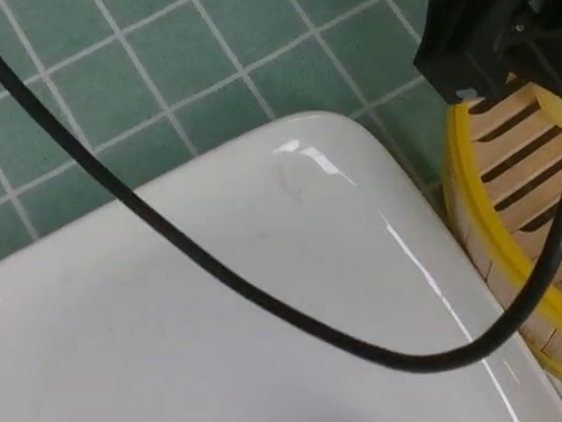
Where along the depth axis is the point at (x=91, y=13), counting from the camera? 507mm.
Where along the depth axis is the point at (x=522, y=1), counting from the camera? 299mm.
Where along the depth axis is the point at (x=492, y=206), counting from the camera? 380mm.
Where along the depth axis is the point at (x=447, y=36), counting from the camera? 292mm.
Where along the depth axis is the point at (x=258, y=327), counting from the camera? 430mm.
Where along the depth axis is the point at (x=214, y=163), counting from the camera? 445mm.
